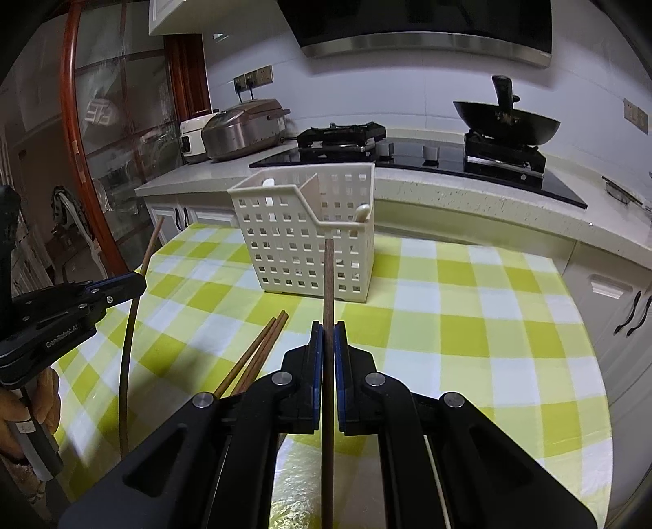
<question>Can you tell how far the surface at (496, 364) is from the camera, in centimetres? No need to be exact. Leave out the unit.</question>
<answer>20</answer>
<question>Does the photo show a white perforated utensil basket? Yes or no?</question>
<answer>Yes.</answer>
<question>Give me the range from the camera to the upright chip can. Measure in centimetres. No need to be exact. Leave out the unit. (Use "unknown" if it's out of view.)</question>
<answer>unknown</answer>
